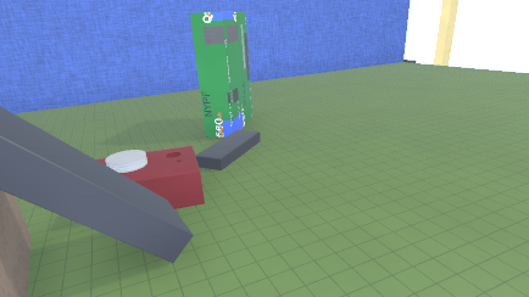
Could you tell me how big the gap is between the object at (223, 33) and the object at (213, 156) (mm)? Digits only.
9
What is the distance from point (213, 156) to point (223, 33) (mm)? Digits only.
146
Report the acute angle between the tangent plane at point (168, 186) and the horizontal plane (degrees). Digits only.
90
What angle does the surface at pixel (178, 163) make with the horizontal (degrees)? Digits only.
3
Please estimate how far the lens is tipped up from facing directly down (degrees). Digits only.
70
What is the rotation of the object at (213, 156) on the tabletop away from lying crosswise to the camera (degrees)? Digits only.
66
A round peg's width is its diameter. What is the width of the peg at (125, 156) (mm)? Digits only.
32
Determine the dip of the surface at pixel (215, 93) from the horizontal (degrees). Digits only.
90
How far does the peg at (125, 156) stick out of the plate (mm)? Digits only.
8
